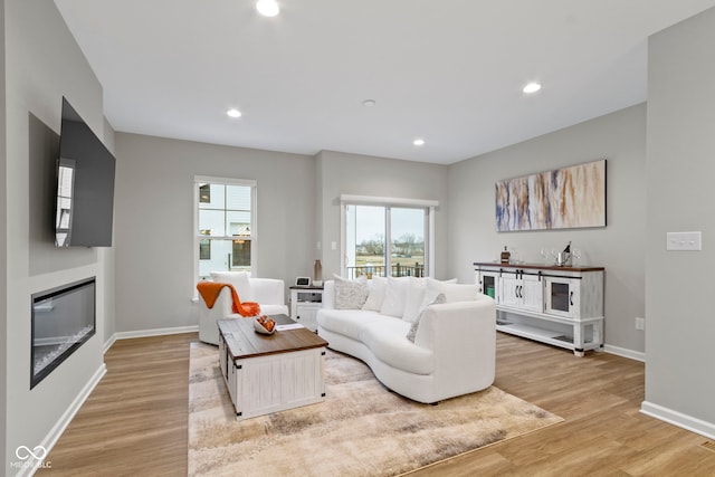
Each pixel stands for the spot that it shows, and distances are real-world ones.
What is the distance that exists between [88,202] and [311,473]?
225 cm

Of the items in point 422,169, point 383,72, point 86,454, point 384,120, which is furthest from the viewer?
point 422,169

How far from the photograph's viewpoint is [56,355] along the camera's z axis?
2.37 m

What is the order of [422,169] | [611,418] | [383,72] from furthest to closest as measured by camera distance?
[422,169] > [383,72] > [611,418]

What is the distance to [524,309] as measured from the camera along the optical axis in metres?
4.64

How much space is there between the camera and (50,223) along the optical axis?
2.21 m

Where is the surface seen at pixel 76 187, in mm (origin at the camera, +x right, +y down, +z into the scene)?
(-1741, -319, 2277)

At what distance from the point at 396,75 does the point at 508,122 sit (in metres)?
1.91

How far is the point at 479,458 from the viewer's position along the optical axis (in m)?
2.09

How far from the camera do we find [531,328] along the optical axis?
4848 millimetres

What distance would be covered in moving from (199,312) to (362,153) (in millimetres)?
3295

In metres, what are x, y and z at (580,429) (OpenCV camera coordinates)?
(1.46, 1.25, 2.41)

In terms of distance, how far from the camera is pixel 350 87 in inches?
134

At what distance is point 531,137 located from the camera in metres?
5.03

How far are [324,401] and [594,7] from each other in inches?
127

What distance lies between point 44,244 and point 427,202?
17.2 ft

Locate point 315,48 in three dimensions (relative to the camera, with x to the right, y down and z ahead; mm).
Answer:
(-311, -1411, 2730)

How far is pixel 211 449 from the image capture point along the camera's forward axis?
217cm

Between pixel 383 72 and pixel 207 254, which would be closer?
pixel 383 72

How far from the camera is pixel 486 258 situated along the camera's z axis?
5766mm

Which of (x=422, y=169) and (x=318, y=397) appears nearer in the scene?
(x=318, y=397)

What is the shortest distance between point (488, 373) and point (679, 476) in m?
1.26

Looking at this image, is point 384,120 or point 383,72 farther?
point 384,120
